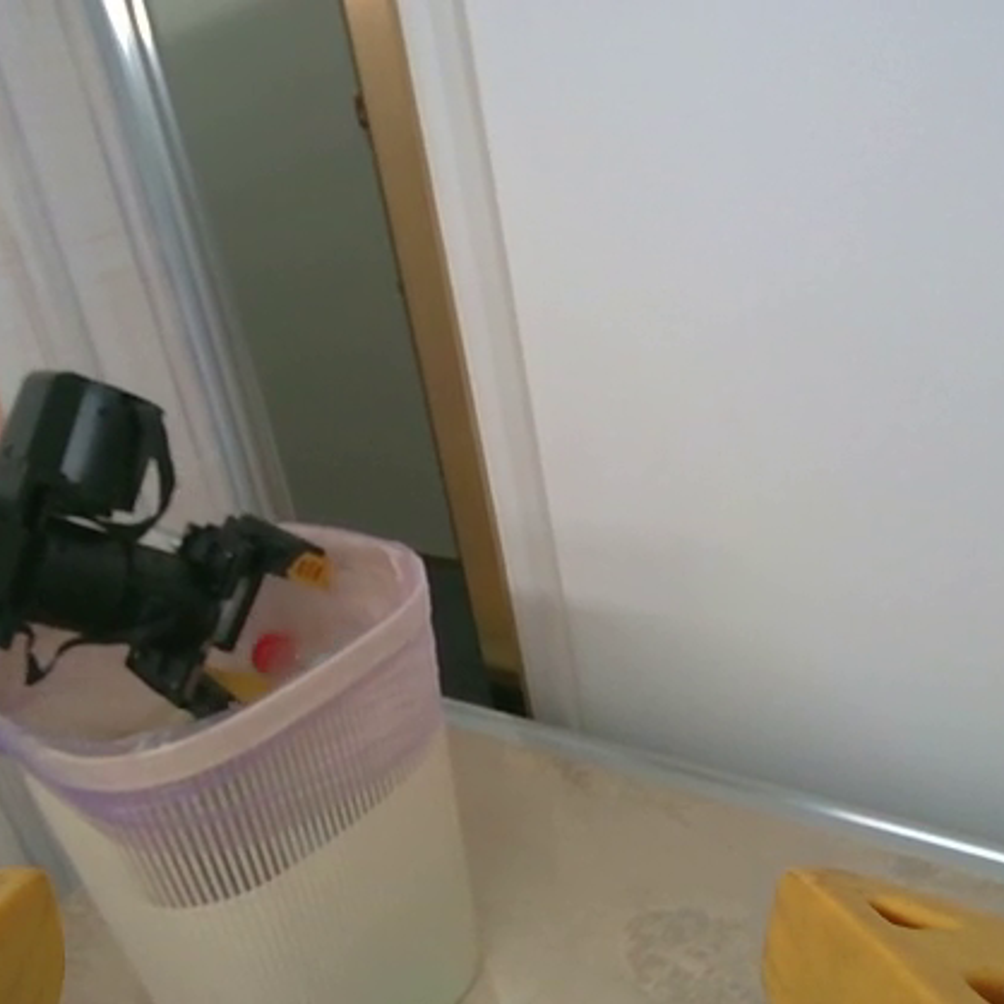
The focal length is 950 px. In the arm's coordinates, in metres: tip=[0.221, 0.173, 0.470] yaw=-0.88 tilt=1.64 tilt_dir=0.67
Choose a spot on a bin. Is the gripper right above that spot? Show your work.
Bin: at (289, 889)
Going straight down, the gripper lands: below the image
Gap right in the image: about -0.126 m
Gap up in the image: about 0.328 m
Image right, in the arm's axes = (cos(yaw), sin(yaw)) = (cos(-0.88), sin(-0.88)) = (0.637, -0.771)
Image up, in the arm's axes = (-sin(yaw), cos(yaw)) = (0.771, 0.637)
Move = gap right * image right + gap up * image up = -0.126 * (0.637, -0.771) + 0.328 * (0.771, 0.637) = (0.173, 0.306) m
New position = tip + move = (0.221, 0.173) + (0.173, 0.306) = (0.394, 0.479) m
Length of the move = sqrt(0.173^2 + 0.306^2) = 0.352 m
Lined up (within 0.02 m)? 0.352 >= 0.02, so no
